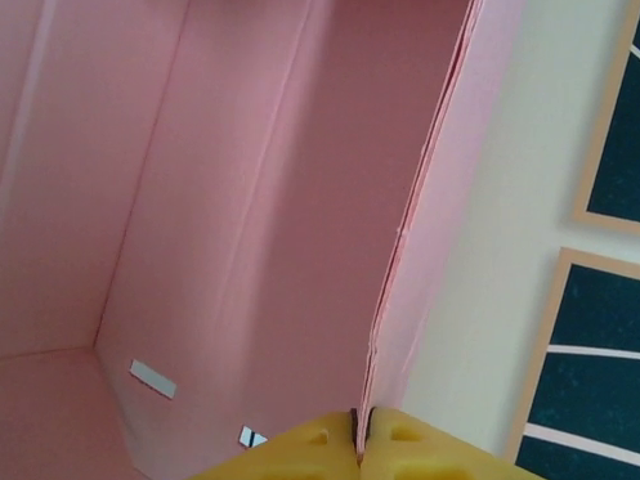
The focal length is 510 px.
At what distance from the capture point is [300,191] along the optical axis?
13.6 centimetres

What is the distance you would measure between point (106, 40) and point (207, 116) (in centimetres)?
3.1

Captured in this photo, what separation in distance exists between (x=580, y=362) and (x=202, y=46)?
1.242 ft

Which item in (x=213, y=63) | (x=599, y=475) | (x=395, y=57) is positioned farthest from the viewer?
(x=599, y=475)

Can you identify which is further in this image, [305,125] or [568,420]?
[568,420]

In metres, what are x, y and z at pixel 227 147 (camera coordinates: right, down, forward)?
(-0.026, -0.026, 0.145)

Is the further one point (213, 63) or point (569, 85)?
point (569, 85)

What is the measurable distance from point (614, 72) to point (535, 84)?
0.060 metres

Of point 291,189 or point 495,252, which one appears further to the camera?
point 495,252

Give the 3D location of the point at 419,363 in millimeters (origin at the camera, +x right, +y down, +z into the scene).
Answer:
(90, 112, 454)

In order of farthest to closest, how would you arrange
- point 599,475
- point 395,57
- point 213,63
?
point 599,475 → point 213,63 → point 395,57

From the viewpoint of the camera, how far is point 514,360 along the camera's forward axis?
0.418 m

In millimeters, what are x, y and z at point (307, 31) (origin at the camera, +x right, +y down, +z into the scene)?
(-3, -55, 136)

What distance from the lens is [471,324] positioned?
1.426 feet

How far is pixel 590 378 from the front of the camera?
39.0 centimetres

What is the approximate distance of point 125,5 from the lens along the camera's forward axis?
13.1 cm

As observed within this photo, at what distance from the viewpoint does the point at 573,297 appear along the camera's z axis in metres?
0.398

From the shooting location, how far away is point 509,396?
41.9 centimetres

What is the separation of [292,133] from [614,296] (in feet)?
1.149

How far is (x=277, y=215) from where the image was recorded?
13.9 centimetres

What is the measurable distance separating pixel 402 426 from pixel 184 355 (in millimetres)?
89

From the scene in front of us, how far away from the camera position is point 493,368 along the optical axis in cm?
42.5

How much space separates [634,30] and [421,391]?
1.129 ft
